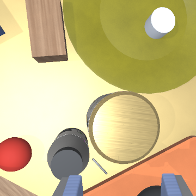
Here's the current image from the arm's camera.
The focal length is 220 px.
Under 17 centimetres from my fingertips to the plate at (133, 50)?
No
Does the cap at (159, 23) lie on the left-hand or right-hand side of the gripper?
right
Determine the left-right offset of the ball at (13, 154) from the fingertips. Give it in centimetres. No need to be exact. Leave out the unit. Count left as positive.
+13
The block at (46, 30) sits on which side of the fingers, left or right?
left
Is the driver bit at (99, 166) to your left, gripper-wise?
Yes
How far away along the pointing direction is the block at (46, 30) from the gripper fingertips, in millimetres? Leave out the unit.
170
